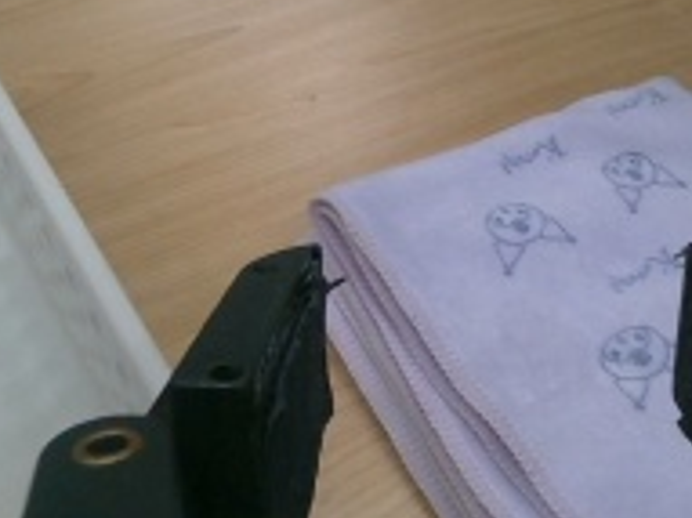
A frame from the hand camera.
Q: Camera distance of the point at (447, 114) in centimetres? A rough figure will do.
A: 33cm
Q: Depth reading at the towel @ (592, 277) in centimetres? A rough figure will do.
A: 24cm
Q: From where this photo was taken, how far away is the point at (505, 233) in centimetres? A rough figure will do.
A: 25cm
Q: Which one is closer up, the point at (262, 335) or the point at (48, 320)?
A: the point at (262, 335)
Q: What's the distance from my viewpoint to the point at (559, 77) in centimetres? A rough figure will do.
A: 35cm
Q: Give me the range from the camera to the point at (679, 172). (in centimetres) A rough figure will do.
A: 27cm
